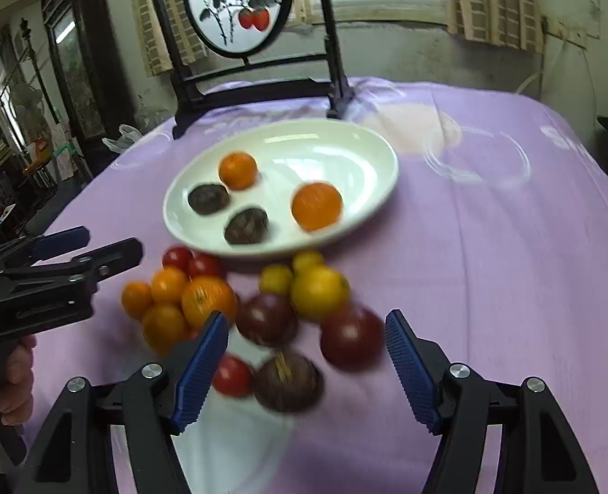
The distance from the camera to the surface at <428, 141> is 32 cm.
The distance from the white oval plate at pixel <352, 150> to the surface at <241, 25> is 33 cm.
The segment joining the surface at <407, 233> and the surface at <349, 192> has a length of 8 cm.
In camera coordinates, the surface at <273, 191> has a depth of 31 cm.
In camera coordinates, the white oval plate at pixel <352, 150> has a depth of 33 cm.
The surface at <241, 25> has a depth from the camera of 38 cm.
